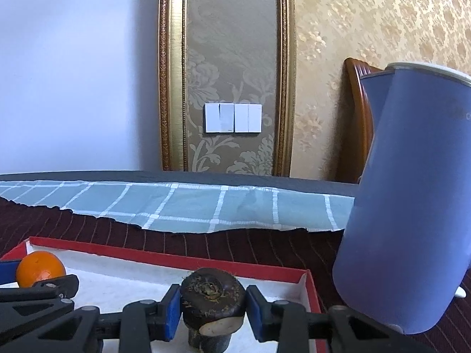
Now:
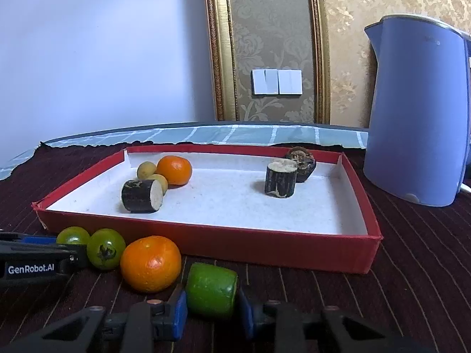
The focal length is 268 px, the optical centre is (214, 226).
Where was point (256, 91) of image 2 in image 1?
[209, 129]
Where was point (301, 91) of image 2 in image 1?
[260, 129]
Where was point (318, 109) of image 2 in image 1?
[278, 148]
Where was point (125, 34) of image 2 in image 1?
[68, 57]
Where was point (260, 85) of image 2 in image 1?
[214, 121]
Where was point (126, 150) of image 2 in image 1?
[30, 240]
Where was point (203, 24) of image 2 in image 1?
[154, 47]
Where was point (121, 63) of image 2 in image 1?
[62, 91]
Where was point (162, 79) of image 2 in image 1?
[104, 111]
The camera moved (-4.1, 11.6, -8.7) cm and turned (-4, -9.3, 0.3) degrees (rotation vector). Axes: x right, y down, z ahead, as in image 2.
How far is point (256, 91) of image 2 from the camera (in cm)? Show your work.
Same point in image 1: (209, 129)
Lens distortion: too large to triangulate
Depth by eye ≈ 81.3 cm
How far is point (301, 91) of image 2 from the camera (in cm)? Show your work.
Same point in image 1: (260, 129)
Lens distortion: too large to triangulate
Depth by eye ≈ 81.2 cm
